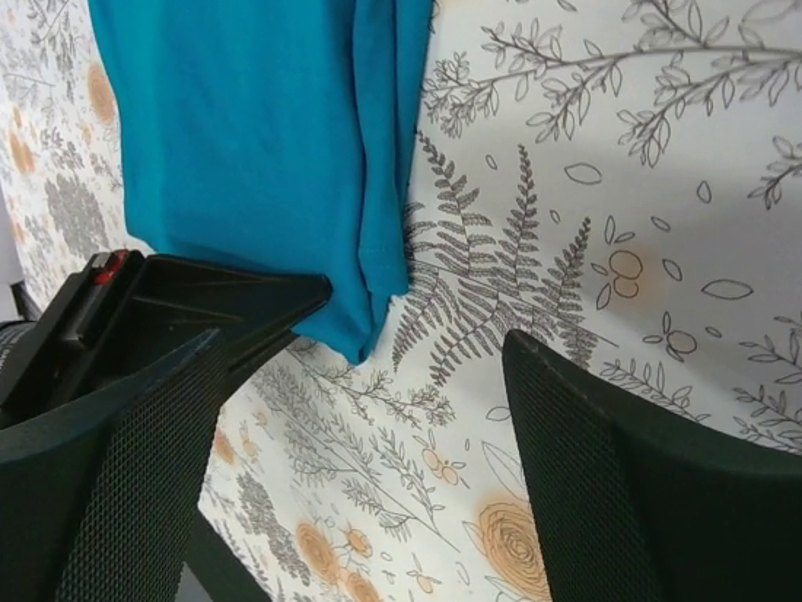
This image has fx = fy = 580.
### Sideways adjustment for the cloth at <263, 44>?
40 mm to the left

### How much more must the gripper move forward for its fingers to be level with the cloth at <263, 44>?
124 mm

